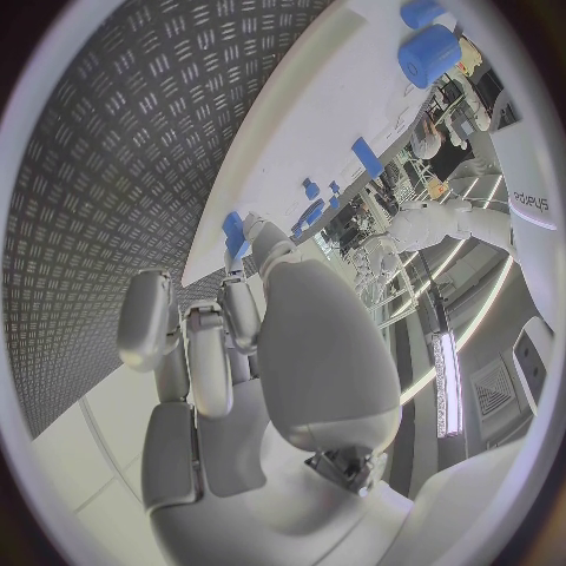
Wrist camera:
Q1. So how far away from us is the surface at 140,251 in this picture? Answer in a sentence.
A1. I'd estimate 8.3 cm.

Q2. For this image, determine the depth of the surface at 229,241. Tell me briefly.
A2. Somewhere near 12.1 cm.

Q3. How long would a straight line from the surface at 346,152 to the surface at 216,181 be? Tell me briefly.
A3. Estimated: 13.6 cm.

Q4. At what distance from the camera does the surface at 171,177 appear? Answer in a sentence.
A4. That's 6.5 cm.

